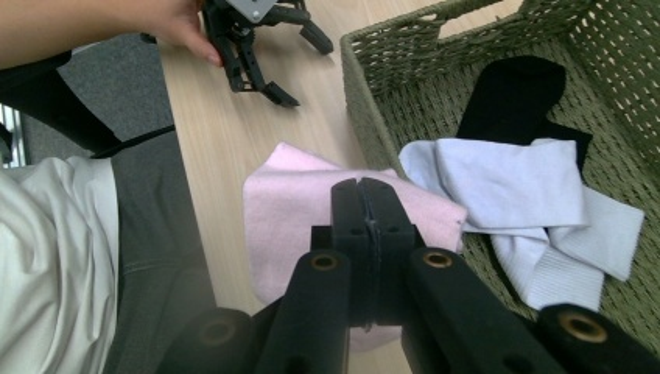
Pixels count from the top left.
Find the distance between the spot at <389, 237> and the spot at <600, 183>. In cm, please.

About 35.0 centimetres.

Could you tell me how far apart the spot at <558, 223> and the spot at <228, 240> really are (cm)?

About 31.4 centimetres.

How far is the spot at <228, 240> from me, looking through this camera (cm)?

About 35.9 centimetres.

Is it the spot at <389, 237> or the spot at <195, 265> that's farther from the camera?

The spot at <195, 265>.

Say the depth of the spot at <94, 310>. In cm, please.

About 38.6 centimetres.

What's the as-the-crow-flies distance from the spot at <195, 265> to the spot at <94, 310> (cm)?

About 12.5 centimetres.

